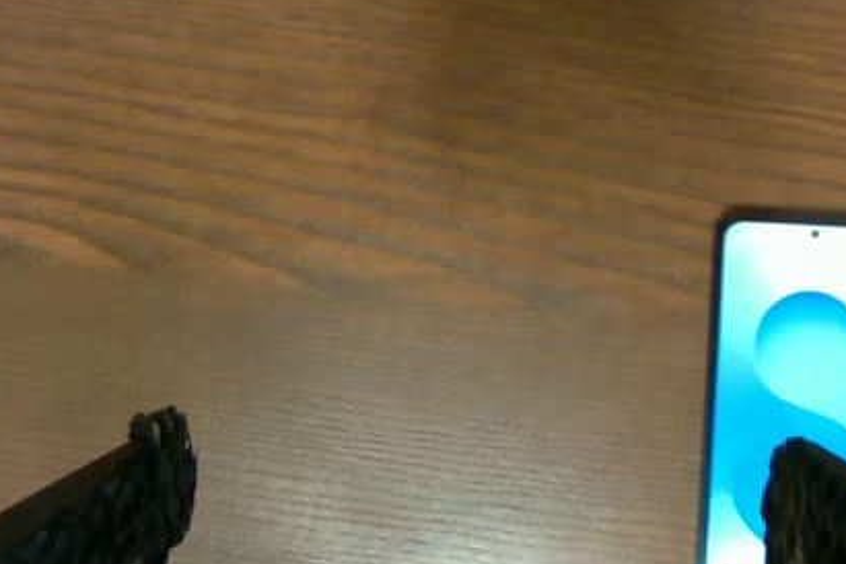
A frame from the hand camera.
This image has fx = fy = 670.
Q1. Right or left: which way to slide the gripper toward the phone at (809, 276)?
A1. right

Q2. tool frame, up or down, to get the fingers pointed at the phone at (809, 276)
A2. down

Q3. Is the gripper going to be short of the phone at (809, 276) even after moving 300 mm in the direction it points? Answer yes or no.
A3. no

